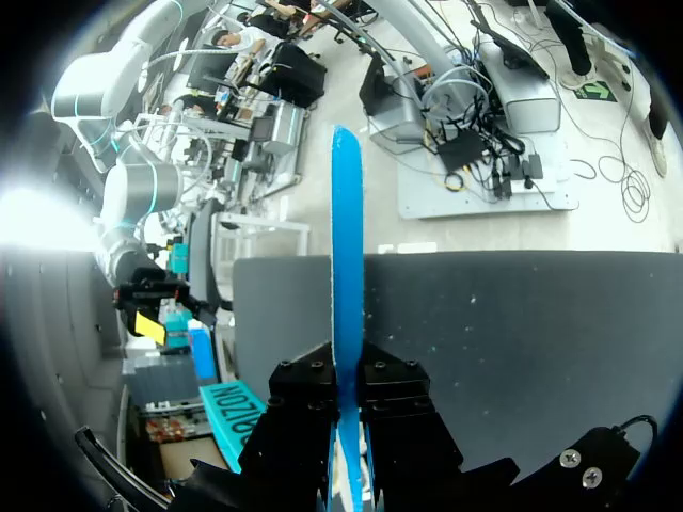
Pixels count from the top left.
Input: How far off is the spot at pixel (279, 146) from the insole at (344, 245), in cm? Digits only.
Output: 190.4
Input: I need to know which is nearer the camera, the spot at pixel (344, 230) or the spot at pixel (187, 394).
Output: spot at pixel (344, 230)
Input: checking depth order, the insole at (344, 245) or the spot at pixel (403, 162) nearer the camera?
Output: insole at (344, 245)
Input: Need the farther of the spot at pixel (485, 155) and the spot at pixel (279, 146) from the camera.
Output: spot at pixel (279, 146)
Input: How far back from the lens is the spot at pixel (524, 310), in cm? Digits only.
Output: 14.6
